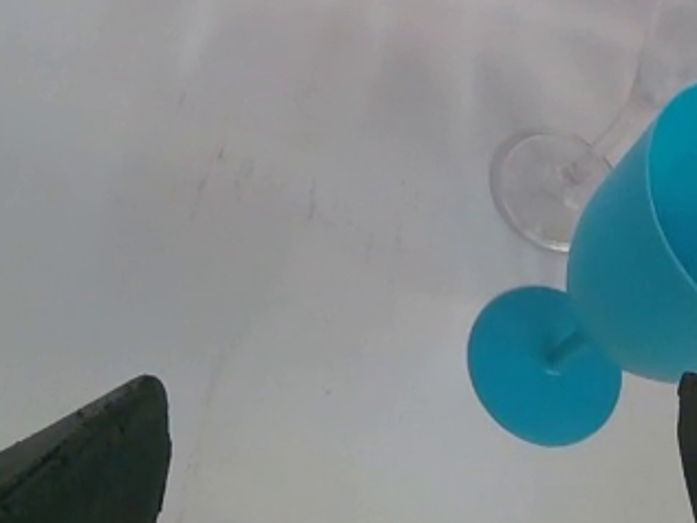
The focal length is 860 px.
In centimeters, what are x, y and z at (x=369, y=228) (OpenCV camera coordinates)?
(1.0, -1.5, 39.3)

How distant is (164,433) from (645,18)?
1.394 ft

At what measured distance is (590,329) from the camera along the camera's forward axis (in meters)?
0.277

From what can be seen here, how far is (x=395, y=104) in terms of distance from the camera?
16.66 inches

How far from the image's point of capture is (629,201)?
0.234 metres

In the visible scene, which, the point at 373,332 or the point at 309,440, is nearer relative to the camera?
the point at 309,440

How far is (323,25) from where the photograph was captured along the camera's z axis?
17.03 inches

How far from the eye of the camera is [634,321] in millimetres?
249

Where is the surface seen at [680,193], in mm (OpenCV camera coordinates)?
(114, -24, 286)

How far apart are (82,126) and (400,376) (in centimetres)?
17.4

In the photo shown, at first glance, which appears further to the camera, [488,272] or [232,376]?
[488,272]

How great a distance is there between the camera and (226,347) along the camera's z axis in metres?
0.357

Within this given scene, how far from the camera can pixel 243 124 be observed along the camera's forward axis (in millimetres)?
401

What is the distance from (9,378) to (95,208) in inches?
3.07

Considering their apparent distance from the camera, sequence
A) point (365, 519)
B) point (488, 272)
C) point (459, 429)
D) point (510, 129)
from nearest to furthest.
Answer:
point (365, 519), point (459, 429), point (488, 272), point (510, 129)

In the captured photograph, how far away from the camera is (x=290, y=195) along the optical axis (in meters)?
0.391

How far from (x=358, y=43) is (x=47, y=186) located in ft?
0.537

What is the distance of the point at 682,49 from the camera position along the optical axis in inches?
11.77

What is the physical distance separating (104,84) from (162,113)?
0.028 m

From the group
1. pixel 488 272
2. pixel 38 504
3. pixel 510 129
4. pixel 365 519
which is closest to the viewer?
pixel 38 504

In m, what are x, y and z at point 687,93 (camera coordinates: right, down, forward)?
(0.100, -0.050, 0.246)

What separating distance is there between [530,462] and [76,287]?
0.662ft
